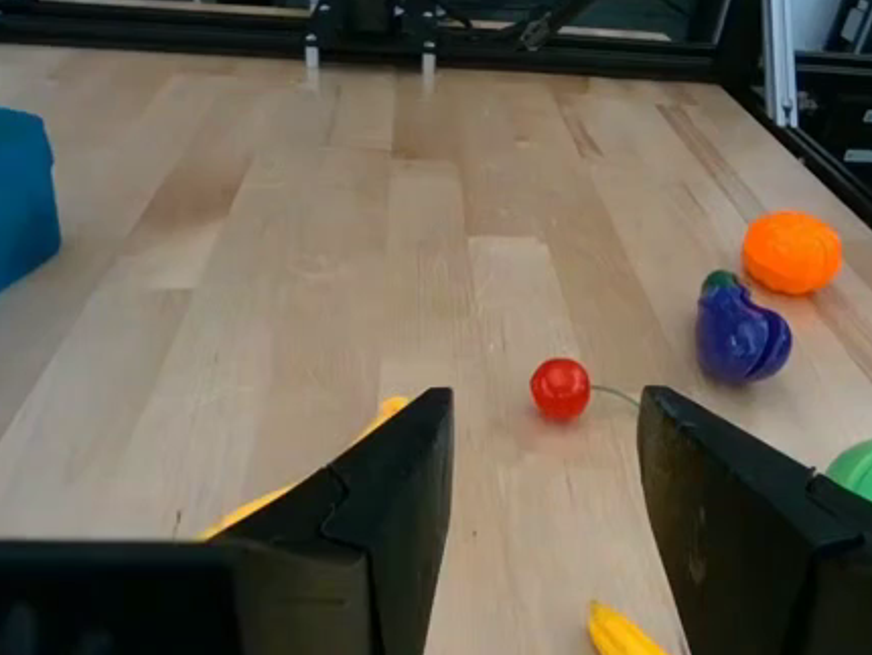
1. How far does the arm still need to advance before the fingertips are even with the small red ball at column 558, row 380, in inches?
5.6
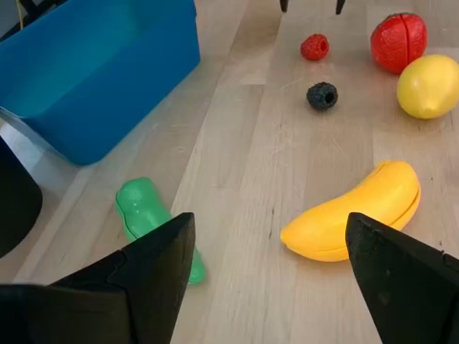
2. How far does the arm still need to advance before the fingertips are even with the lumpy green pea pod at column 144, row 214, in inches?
2.8
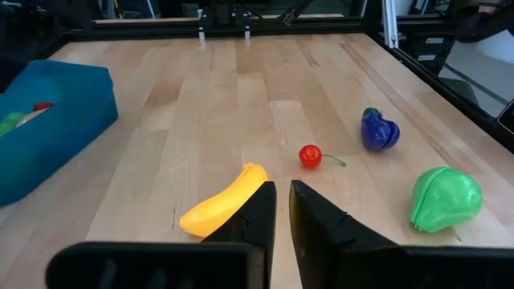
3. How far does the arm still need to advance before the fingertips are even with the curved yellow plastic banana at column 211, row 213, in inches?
3.4
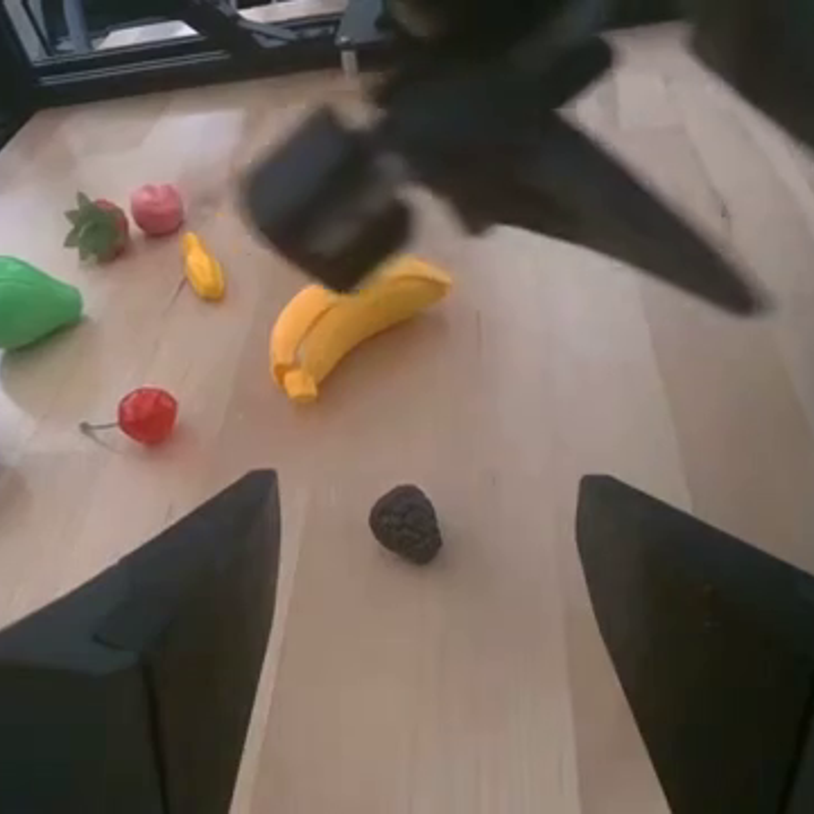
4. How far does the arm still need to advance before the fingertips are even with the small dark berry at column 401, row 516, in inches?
5.1
